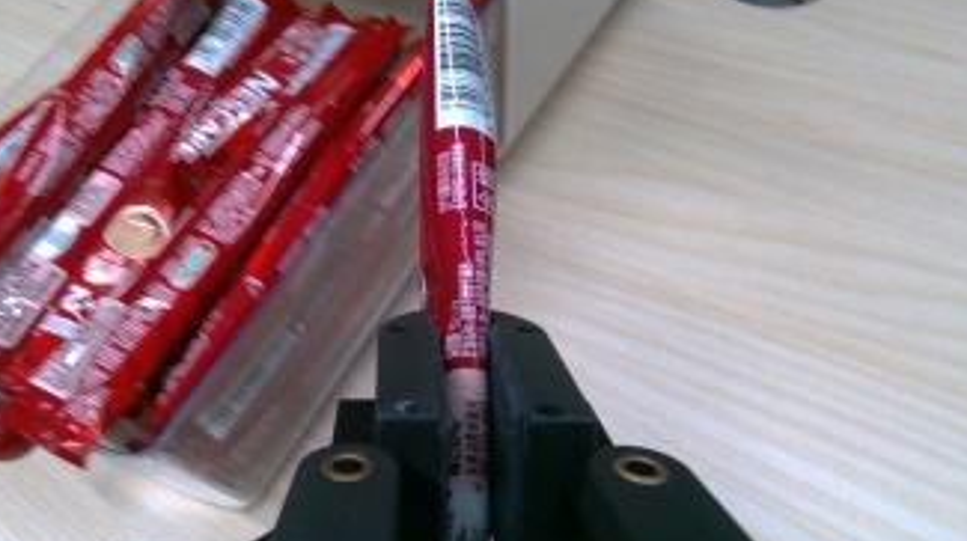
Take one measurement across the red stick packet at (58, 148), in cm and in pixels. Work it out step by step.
True span ≈ 1.8 cm
Endpoints: (36, 129), (84, 170)
Span in the image = sqrt((84 - 36)^2 + (170 - 129)^2) = 63 px
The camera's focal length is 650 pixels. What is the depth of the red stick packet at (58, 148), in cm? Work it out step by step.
Distance from the camera = focal length * true span / span in the image = 650 * 1.8 / 63 = 18.6 cm
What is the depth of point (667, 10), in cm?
29.9
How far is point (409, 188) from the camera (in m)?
0.18
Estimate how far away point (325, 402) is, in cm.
20.6
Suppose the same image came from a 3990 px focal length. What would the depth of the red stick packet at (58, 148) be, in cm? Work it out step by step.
Distance from the camera = focal length * true span / span in the image = 3990 * 1.8 / 63 = 114.0 cm
